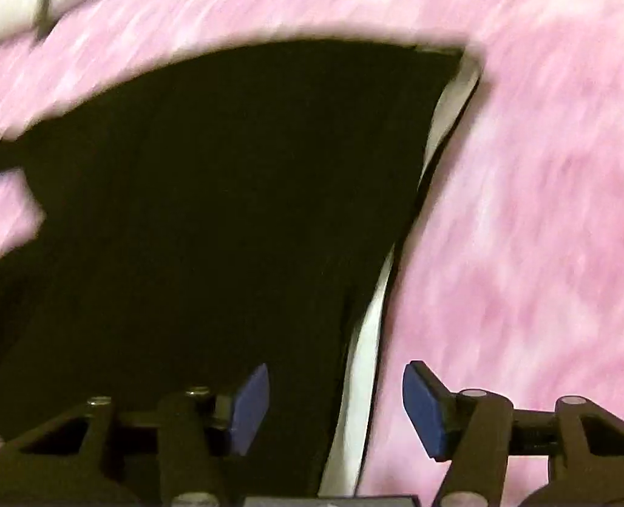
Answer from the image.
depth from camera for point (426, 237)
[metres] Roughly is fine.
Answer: About 0.28 m.
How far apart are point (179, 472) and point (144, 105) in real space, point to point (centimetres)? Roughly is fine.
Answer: About 49 cm.
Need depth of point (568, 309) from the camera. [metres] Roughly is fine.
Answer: About 0.23 m.
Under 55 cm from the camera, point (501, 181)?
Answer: Yes.
